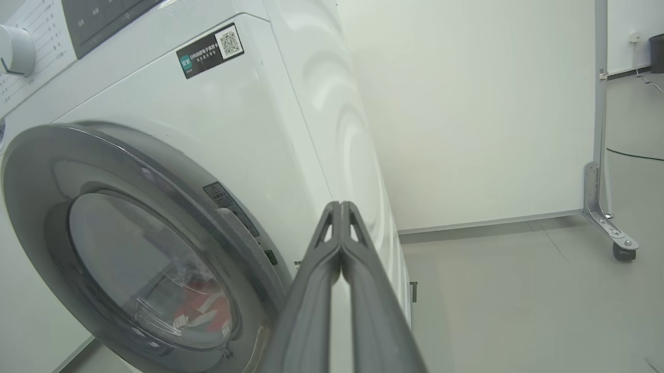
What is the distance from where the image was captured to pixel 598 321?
0.517 m

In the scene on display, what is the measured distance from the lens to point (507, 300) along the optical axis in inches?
25.32

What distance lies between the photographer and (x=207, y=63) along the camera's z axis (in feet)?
0.636

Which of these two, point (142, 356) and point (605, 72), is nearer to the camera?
point (142, 356)

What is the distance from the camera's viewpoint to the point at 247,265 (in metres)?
0.250

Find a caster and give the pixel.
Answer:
(620,252)

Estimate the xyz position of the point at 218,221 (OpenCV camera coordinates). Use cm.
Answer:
(-10.7, 1.6, 24.0)

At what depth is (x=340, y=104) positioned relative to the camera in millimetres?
397

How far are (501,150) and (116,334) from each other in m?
0.982

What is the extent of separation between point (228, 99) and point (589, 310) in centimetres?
82.8

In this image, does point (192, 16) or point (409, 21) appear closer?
point (192, 16)

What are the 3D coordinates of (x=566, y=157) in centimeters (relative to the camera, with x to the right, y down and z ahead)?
(64.9, -12.7, 66.9)

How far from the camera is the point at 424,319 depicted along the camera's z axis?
2.207 ft

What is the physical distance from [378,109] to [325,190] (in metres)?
0.544

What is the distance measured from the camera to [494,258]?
78.1 cm

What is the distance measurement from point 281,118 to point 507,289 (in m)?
0.759

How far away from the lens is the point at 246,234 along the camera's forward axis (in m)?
0.254

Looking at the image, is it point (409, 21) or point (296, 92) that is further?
point (409, 21)
